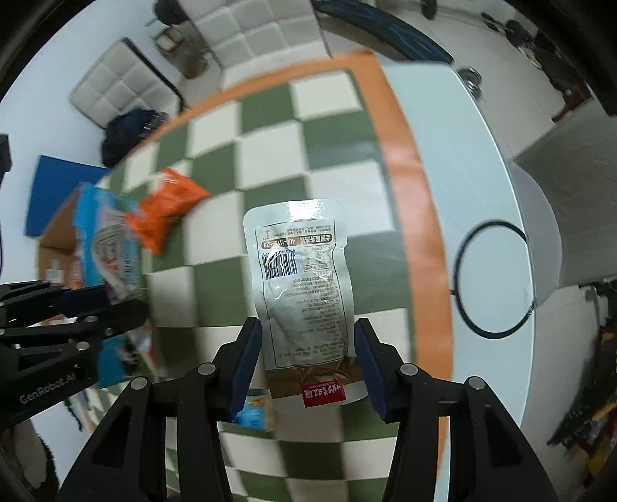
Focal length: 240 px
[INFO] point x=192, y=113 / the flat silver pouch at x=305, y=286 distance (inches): 13.7
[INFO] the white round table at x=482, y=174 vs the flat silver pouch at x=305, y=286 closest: flat silver pouch
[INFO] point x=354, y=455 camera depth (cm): 21.1
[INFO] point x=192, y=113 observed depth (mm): 292
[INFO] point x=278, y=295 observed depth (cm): 12.9
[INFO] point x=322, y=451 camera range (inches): 8.6
